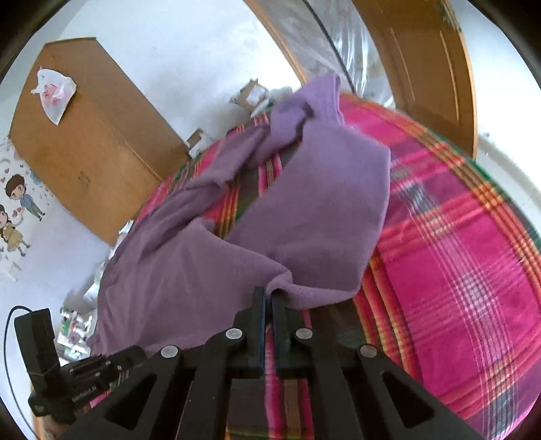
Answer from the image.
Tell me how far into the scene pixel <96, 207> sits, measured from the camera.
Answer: 1032 mm
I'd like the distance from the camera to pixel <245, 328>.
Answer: 85 mm
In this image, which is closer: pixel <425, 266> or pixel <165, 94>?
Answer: pixel <425, 266>
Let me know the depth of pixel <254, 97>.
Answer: 1076 mm
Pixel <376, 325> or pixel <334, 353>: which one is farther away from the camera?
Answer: pixel <376, 325>
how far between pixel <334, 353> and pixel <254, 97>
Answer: 1363 mm
